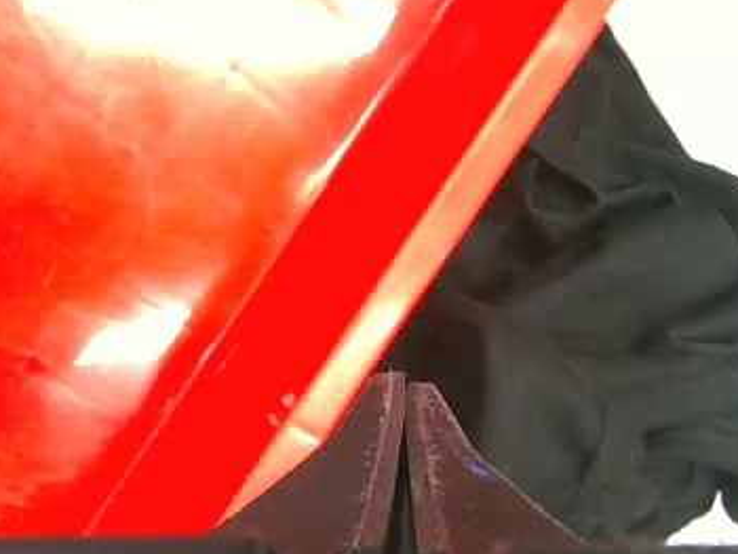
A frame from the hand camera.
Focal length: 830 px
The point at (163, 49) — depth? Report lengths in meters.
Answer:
About 0.263 meters.
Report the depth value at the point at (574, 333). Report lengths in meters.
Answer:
About 0.275 meters.
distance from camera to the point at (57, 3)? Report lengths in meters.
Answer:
About 0.251 meters.
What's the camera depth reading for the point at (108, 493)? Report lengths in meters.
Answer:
About 0.279 meters.
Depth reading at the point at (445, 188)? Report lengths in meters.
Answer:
About 0.222 meters.
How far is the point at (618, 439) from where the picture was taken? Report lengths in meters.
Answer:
About 0.255 meters.
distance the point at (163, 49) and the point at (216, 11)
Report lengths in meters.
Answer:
About 0.021 meters.
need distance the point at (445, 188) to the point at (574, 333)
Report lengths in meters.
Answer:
About 0.084 meters.
